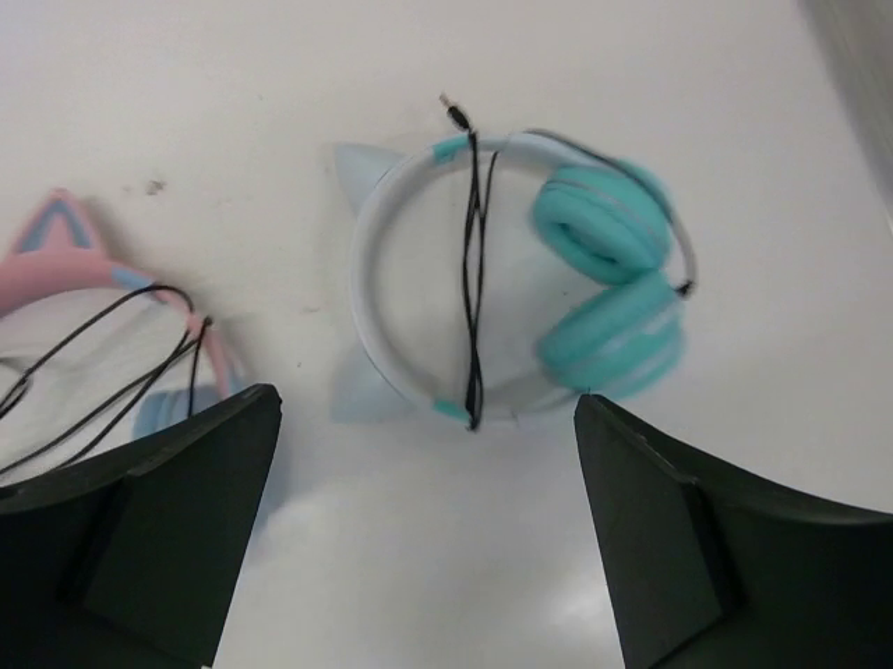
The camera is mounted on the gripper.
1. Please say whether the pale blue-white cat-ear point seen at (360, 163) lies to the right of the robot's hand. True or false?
False
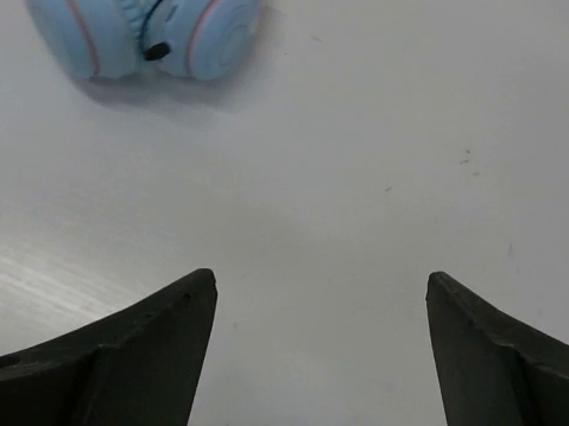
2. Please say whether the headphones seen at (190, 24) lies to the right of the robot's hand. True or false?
False
